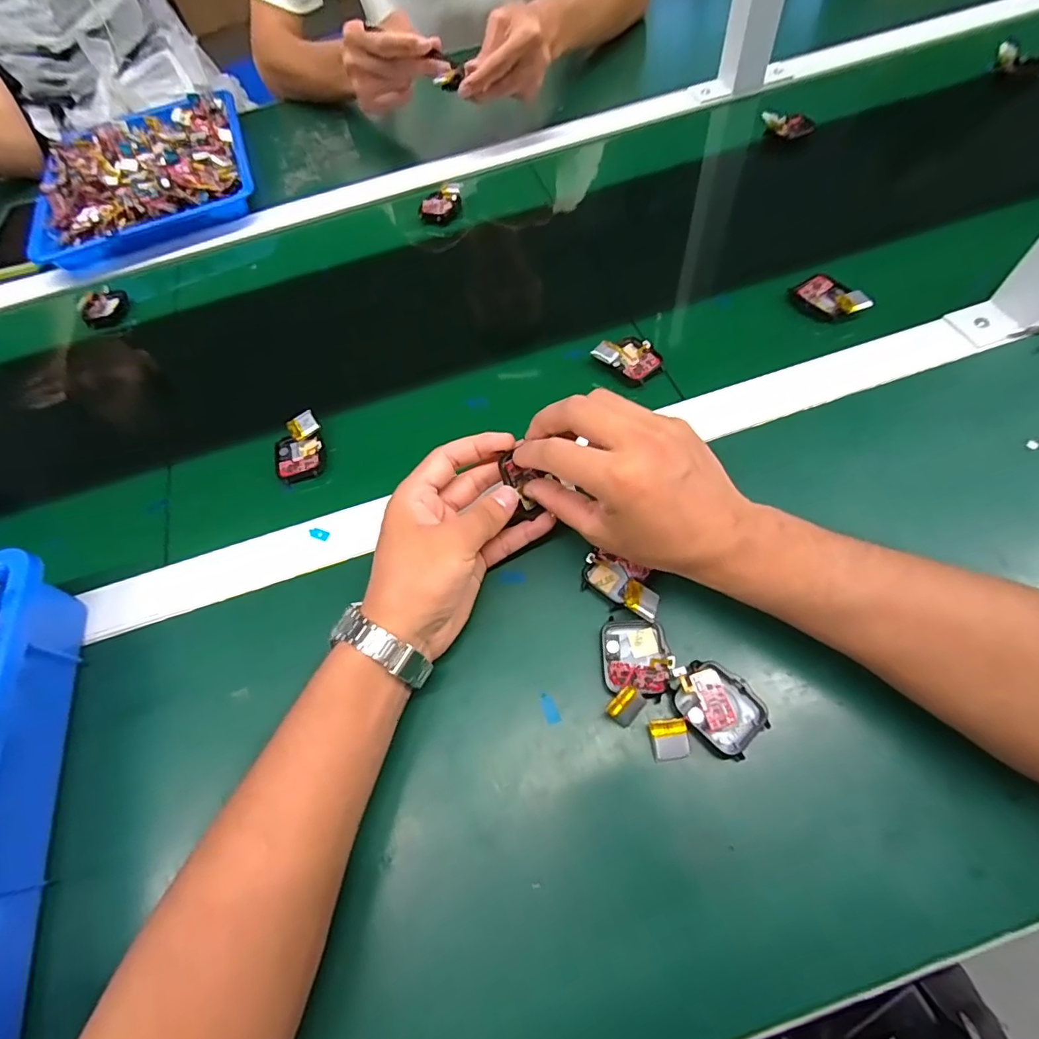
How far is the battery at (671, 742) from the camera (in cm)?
28.0
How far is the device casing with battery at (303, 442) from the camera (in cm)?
40.6
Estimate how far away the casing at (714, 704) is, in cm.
28.4
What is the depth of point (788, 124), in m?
0.55
